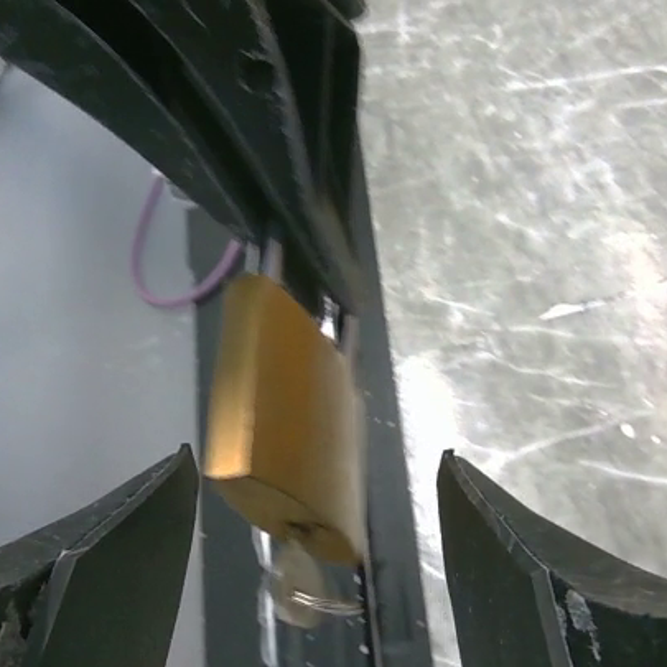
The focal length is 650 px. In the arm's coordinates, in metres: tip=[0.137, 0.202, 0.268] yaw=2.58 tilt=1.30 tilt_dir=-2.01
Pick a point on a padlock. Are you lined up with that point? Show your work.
Padlock: pixel (282, 453)
Spot straight below the gripper: (313, 472)
Offset right in the picture ≈ 0.001 m
Offset up in the picture ≈ 0.001 m
Picture right, in the arm's axes = (cos(yaw), sin(yaw)) = (cos(2.58), sin(2.58)) = (-0.846, 0.533)
Picture up, in the arm's axes = (-sin(yaw), cos(yaw)) = (-0.533, -0.846)
Move = offset right × picture right + offset up × picture up = 0.001 × (-0.846, 0.533) + 0.001 × (-0.533, -0.846) = (-0.001, 0.000) m
Target = tip + move = (0.137, 0.202) + (-0.001, 0.000) = (0.136, 0.202) m
Length of the move = √((-0.001)² + 0.000²) = 0.001 m
Lined up (within 0.02 m)? 0.001 < 0.02, so yes
